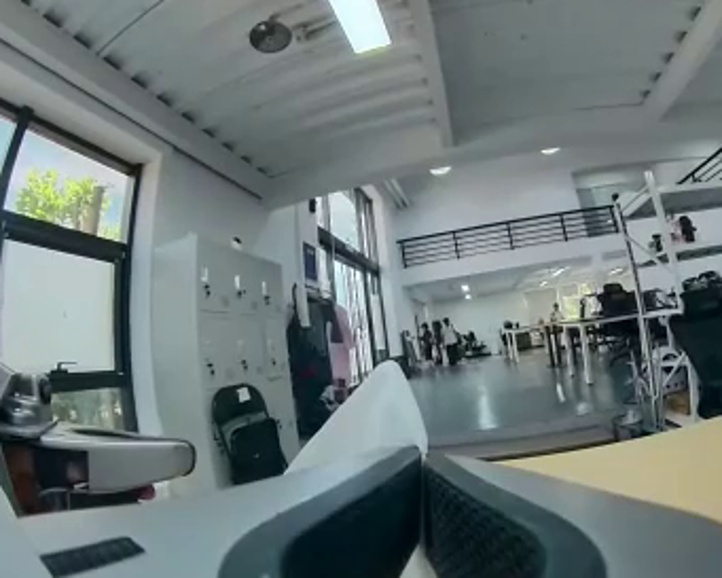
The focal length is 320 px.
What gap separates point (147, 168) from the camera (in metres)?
2.137

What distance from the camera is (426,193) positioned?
487.4cm

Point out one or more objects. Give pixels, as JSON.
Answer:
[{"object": "white tissue", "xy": [358, 418]}]

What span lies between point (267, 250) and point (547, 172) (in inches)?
163.32

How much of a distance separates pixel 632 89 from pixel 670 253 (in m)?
1.507

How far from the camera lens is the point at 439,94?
75.42 inches

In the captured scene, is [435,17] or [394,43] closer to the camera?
[435,17]

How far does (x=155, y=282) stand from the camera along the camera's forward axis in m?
1.908

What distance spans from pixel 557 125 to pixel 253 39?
7.748 ft

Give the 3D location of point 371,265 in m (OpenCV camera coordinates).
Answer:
(0.155, -0.357, 4.920)

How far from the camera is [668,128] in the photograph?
6.222ft

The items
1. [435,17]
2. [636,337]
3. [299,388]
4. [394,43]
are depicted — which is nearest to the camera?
[435,17]

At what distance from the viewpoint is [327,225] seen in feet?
14.164

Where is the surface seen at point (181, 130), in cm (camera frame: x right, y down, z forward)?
(-134.0, -113.4, 214.4)

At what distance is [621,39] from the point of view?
54.06 inches

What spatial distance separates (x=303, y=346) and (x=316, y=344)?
15.2cm

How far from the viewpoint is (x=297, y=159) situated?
291.7cm

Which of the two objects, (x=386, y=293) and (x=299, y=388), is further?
(x=386, y=293)
